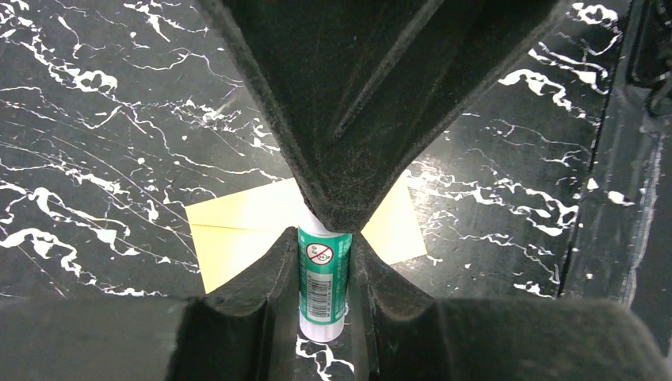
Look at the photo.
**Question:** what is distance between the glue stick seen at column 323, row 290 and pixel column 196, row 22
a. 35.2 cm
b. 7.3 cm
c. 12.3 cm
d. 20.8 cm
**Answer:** a

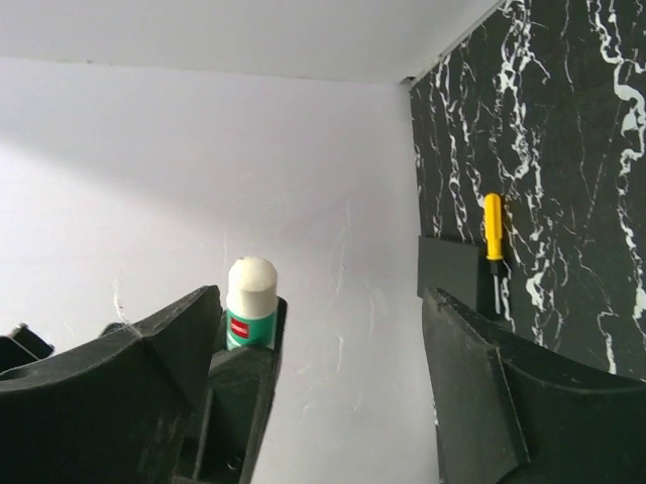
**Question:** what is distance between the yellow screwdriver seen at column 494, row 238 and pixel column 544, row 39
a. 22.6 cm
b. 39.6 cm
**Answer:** a

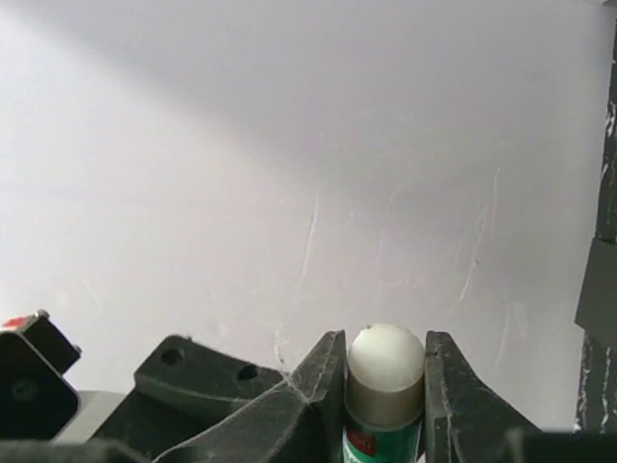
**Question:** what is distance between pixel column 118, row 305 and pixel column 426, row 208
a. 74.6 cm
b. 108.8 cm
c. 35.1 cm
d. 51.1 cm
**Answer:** c

